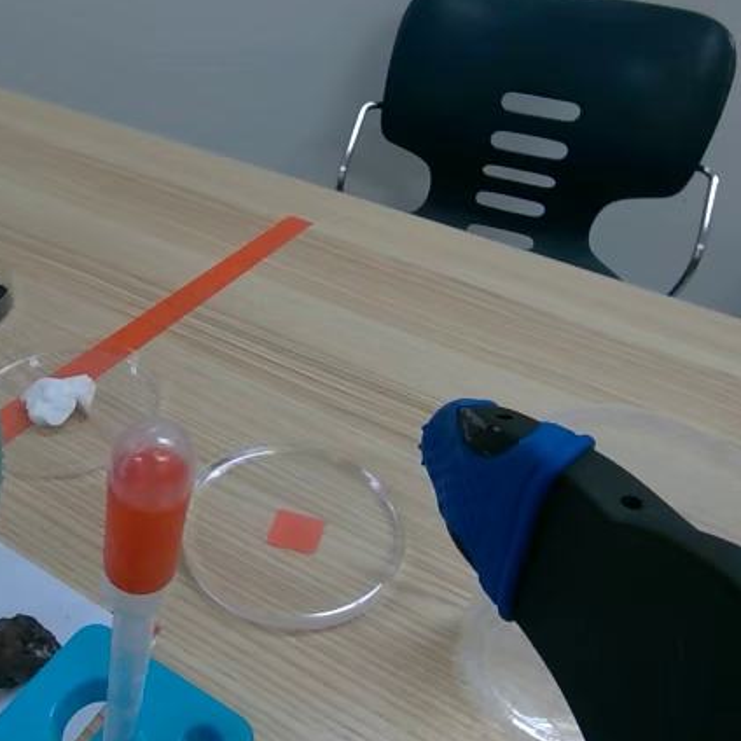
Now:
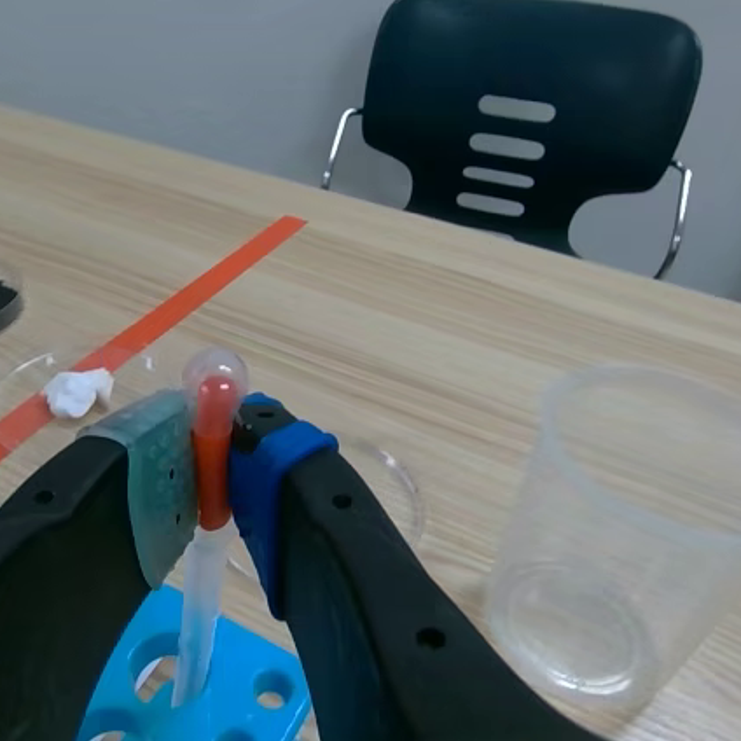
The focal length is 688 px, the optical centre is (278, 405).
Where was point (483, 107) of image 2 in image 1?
[506, 104]
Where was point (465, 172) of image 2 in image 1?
[485, 170]
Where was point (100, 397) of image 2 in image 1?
[81, 405]
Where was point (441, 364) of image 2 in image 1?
[436, 380]
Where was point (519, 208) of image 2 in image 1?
[540, 209]
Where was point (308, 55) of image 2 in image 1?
[329, 45]
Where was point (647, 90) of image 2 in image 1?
[676, 91]
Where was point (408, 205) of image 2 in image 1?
[424, 203]
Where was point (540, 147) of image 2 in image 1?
[564, 147]
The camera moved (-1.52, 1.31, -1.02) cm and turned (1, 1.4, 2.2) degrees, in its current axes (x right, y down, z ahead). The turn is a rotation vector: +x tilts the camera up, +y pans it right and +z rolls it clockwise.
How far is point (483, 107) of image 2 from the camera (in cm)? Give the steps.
In image 1: (506, 104)
Lens distortion: small
With the camera's turn undone = (506, 104) rotated by (-1, -1.4, -2.2) degrees = (475, 112)
Disparity in x = 475 - 483 = -8 px, too small to triangulate
Depth ~ 102.6 cm
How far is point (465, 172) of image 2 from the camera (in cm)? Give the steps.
In image 1: (485, 170)
Lens distortion: small
With the camera's turn undone = (485, 170) rotated by (-1, -1.4, -2.2) degrees = (457, 178)
Disparity in x = 457 - 465 = -8 px, too small to triangulate
Depth ~ 108.5 cm
